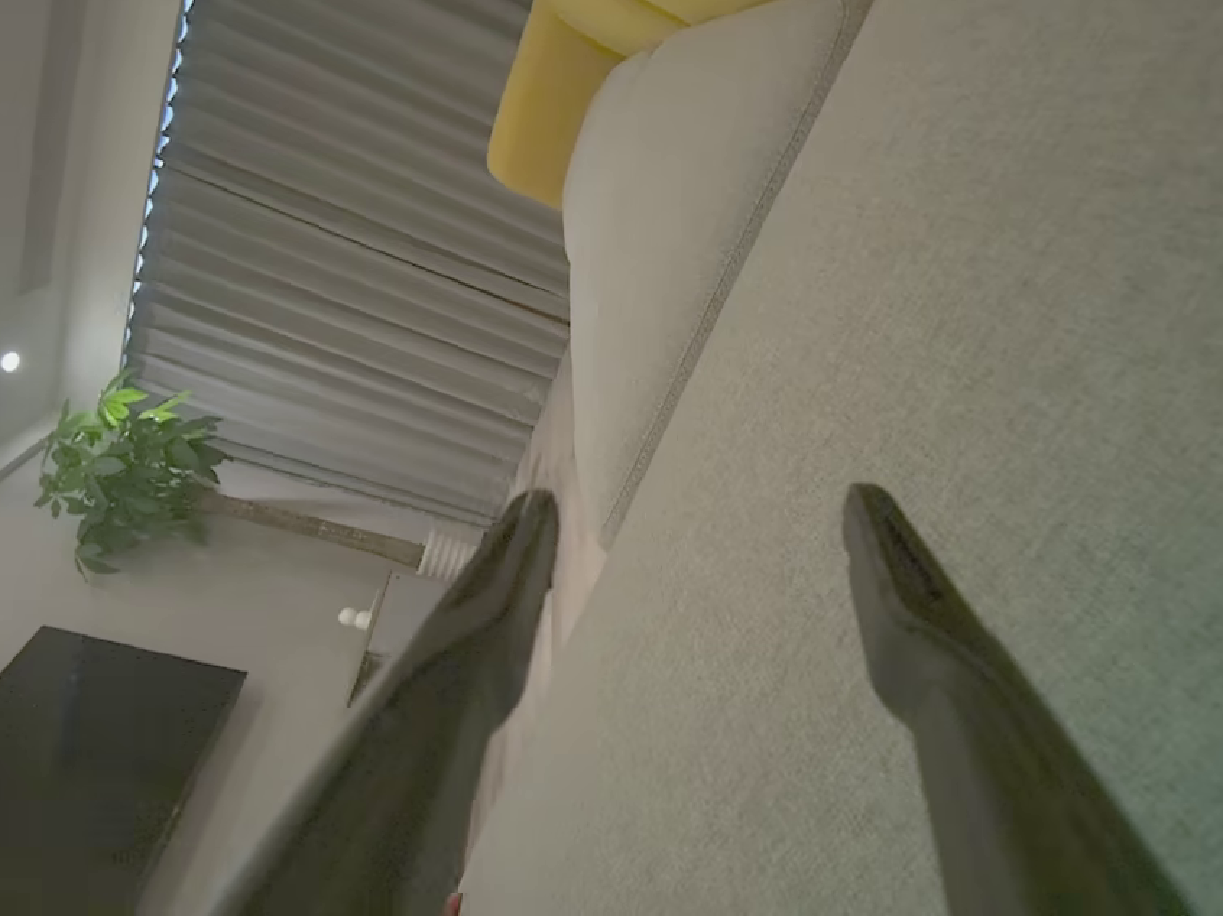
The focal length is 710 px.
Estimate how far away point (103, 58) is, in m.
2.96
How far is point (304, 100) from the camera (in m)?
3.18
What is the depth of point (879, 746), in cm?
17.4
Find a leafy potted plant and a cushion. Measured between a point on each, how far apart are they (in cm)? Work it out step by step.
Leafy potted plant: at (133, 458), depth ≈ 288.9 cm
Cushion: at (667, 242), depth ≈ 66.3 cm
Gap across the image ≈ 229.1 cm
Depth gap = 288.9 - 66.3 = 222.6 cm
Distance = √(gap across the image² + depth gap²) = √(229.1² + 222.6²) = 319.4 cm
